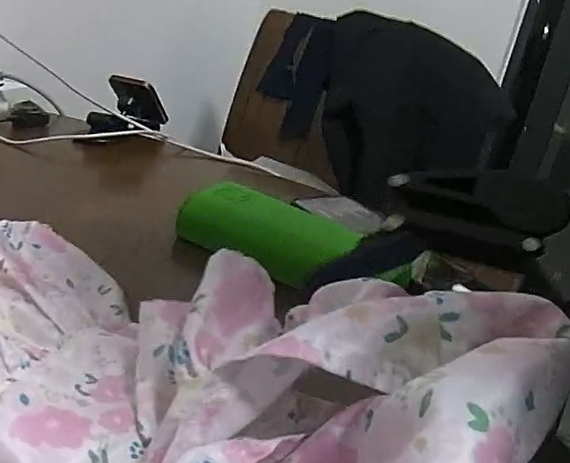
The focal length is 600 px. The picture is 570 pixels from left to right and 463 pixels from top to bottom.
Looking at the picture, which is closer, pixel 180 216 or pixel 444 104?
pixel 180 216

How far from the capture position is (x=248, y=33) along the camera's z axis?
1335 mm

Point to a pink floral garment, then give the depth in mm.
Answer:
(95, 382), 217 mm

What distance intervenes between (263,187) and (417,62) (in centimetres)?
46.4

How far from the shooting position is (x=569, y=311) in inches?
8.58

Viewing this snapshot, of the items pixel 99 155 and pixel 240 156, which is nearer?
pixel 99 155

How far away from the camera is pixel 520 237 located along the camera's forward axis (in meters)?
0.243

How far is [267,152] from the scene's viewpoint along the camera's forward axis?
1059 mm

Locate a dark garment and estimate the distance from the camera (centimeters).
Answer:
(398, 95), 90.2 centimeters

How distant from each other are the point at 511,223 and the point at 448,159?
664 mm

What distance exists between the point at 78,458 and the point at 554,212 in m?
0.220

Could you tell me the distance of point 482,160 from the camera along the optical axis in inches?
34.76

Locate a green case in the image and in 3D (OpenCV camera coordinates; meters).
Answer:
(263, 231), at (-0.014, 0.000, 0.397)

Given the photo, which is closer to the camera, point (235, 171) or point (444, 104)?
point (235, 171)

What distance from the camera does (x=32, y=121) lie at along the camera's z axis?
670 mm

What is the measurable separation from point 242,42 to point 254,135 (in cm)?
36.8

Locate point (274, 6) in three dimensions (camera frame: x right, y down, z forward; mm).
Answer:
(-36, -528, 1318)

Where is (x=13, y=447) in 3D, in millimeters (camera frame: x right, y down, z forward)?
(-92, 65, 174)

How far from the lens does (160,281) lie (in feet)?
1.182

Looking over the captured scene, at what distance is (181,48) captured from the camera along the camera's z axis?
116.2 centimetres
